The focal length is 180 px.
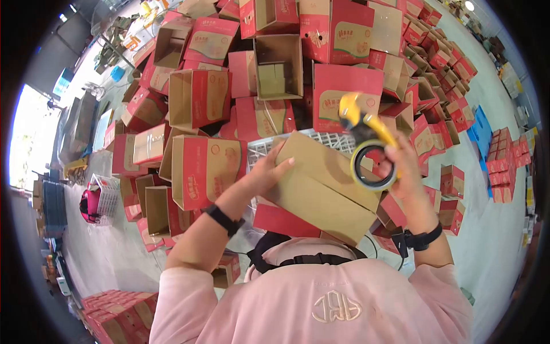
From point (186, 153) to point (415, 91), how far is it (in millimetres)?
1325

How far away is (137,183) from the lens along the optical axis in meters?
0.865

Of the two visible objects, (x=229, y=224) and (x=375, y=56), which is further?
(x=375, y=56)

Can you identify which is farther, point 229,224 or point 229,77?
point 229,77

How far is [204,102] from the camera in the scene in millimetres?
681

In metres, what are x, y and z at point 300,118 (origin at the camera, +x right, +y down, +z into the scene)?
(0.135, -0.363, 1.082)

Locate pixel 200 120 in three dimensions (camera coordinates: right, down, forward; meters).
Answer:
(-0.346, -0.238, 0.688)

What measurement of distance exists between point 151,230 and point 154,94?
843 mm

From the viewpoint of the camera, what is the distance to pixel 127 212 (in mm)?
1125

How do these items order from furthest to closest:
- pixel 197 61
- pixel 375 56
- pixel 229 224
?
pixel 197 61, pixel 375 56, pixel 229 224

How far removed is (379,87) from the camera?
51.5 centimetres

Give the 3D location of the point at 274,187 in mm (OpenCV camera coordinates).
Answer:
(-11, 27, 380)

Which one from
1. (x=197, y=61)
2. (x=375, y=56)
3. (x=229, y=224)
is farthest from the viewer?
(x=197, y=61)

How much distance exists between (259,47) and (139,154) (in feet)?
2.778

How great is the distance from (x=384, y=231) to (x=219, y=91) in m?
1.400

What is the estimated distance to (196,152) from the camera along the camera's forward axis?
1.841 feet

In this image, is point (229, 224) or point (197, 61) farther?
point (197, 61)

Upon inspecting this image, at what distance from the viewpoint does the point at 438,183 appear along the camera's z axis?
1254mm

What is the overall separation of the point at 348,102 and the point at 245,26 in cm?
79.1

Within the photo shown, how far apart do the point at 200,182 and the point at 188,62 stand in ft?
2.437

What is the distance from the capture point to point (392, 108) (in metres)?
0.731

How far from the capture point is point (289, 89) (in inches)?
34.59

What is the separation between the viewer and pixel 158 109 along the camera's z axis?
36.81 inches
